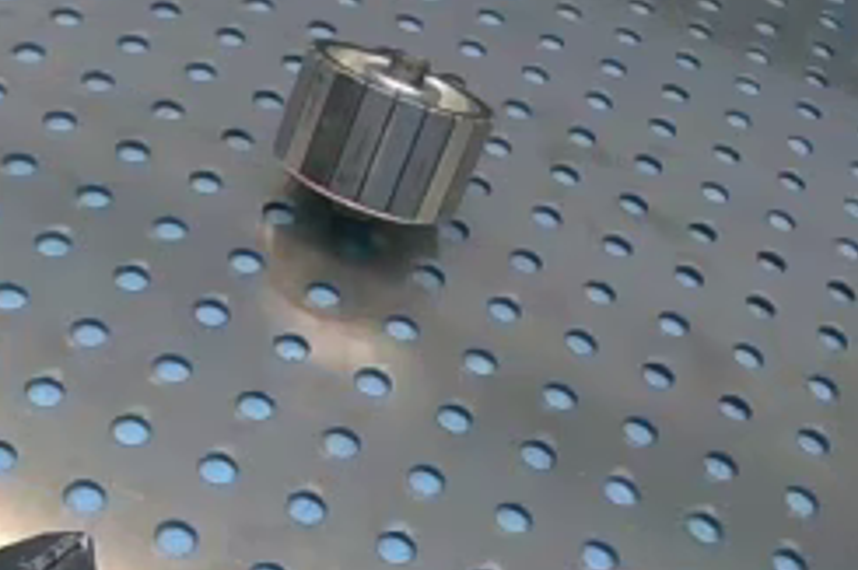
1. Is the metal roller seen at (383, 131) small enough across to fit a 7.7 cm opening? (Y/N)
Y
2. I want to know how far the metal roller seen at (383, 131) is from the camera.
24.9 cm
